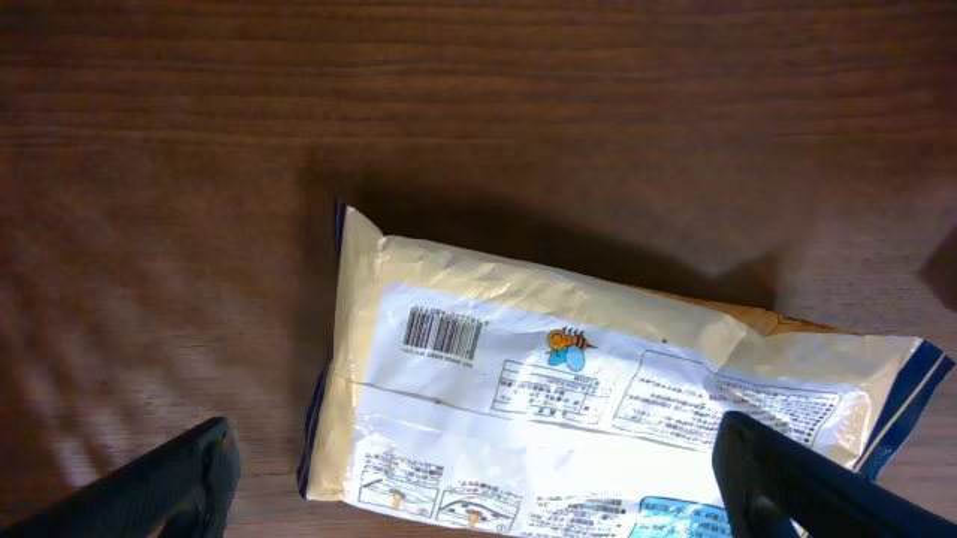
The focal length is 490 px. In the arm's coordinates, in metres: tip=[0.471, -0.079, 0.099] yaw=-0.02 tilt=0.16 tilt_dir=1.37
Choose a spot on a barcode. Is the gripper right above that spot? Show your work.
Barcode: pixel (440, 331)
Spot straight below the gripper: (472, 308)
Offset right in the picture ~ -0.011 m
Offset up in the picture ~ -0.007 m
Picture right, in the arm's axes = (cos(yaw), sin(yaw)) = (cos(-0.02), sin(-0.02)) = (1.000, -0.020)
Picture up, in the arm's axes = (-sin(yaw), cos(yaw)) = (0.020, 1.000)
Move = offset right * picture right + offset up * picture up = -0.011 * (1.000, -0.020) + (-0.007) * (0.020, 1.000) = (-0.011, -0.007) m
Target = tip + move = (0.471, -0.079) + (-0.011, -0.007) = (0.460, -0.086) m
Length of the move = sqrt((-0.011)**2 + (-0.007)**2) = 0.013 m
Lined up (within 0.02 m)? 0.013 < 0.02, so yes
